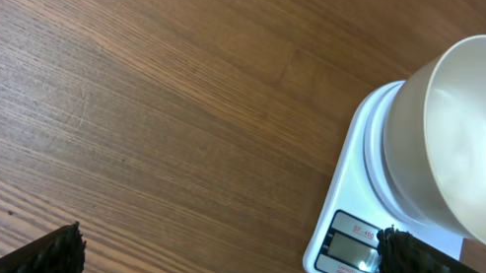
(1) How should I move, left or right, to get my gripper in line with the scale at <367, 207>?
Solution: right
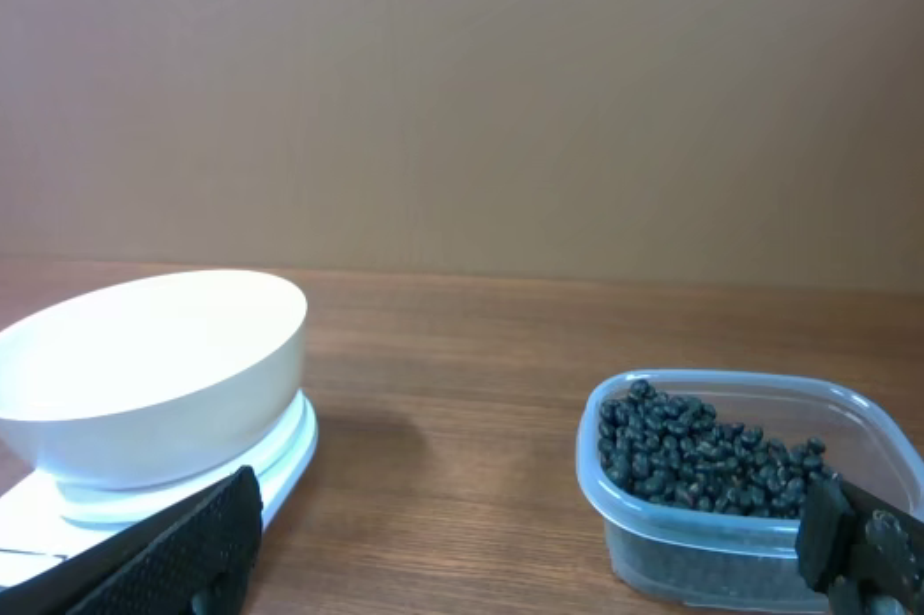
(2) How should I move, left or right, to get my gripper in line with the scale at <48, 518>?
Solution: left
